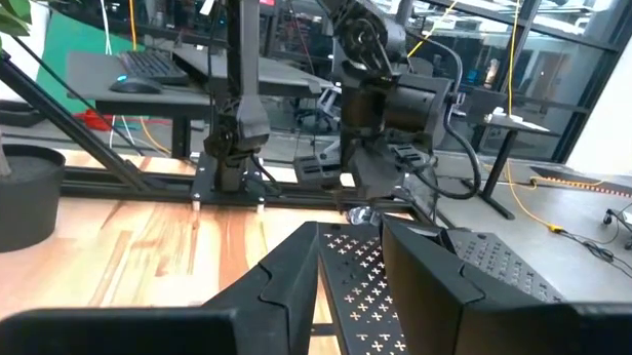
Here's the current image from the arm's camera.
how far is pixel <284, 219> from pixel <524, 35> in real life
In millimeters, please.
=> around 4326mm
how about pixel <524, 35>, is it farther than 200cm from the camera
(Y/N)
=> Y
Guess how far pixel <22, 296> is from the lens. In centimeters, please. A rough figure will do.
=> around 35cm
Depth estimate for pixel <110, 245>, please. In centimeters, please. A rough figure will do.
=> around 45cm
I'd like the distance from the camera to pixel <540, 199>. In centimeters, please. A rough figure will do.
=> around 339cm
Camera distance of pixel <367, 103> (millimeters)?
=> around 396mm
